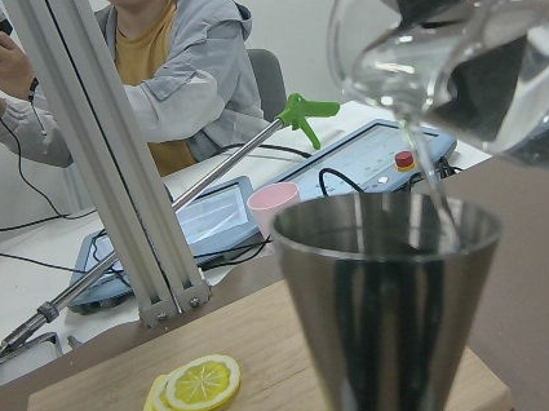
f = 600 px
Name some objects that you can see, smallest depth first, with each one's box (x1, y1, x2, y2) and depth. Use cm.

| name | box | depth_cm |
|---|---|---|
| pink cup | [247, 181, 300, 239] | 85.3 |
| green reacher grabber | [276, 93, 340, 150] | 115.8 |
| gray chair | [248, 49, 287, 121] | 165.2 |

